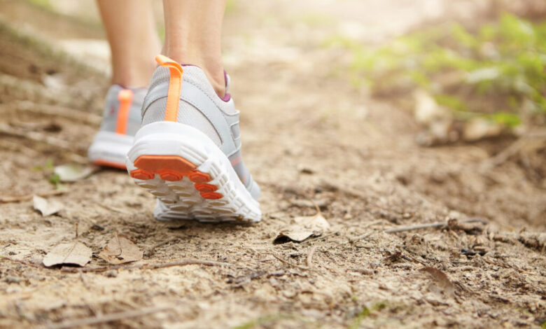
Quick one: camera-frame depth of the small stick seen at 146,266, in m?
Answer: about 0.570 meters
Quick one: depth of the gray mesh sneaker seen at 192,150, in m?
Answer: about 0.566 meters
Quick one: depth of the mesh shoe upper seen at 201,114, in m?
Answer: about 0.617 meters
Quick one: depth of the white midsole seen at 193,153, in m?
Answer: about 0.567 meters
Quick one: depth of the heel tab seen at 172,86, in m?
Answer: about 0.606 meters
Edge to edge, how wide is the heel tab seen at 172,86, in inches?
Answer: about 0.5 inches
